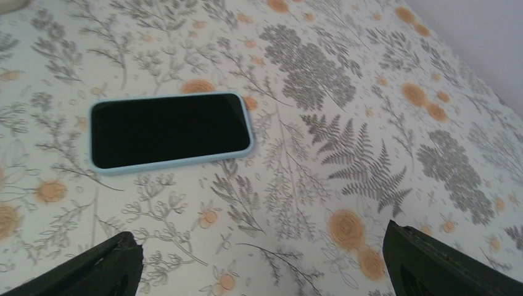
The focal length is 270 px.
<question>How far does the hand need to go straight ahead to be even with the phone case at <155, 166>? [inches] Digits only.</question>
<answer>5.5</answer>
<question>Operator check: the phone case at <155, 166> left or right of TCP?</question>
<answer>left</answer>
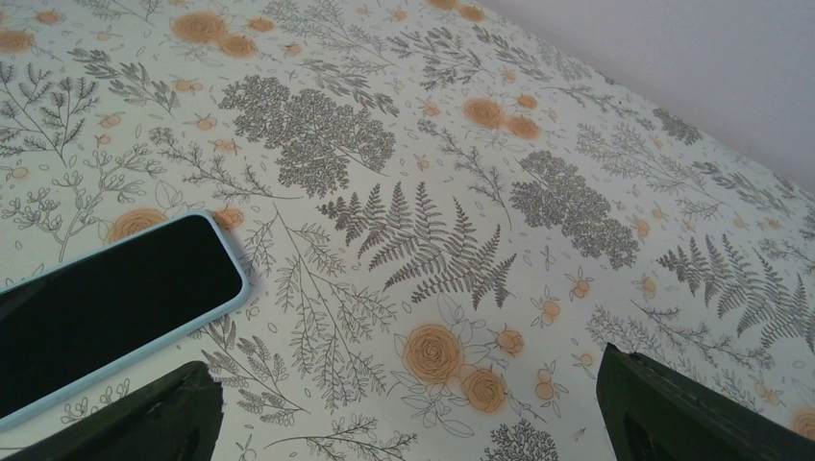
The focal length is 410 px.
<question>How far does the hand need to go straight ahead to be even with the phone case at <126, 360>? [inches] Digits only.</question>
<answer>4.0</answer>
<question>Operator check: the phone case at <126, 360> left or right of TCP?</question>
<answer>left</answer>
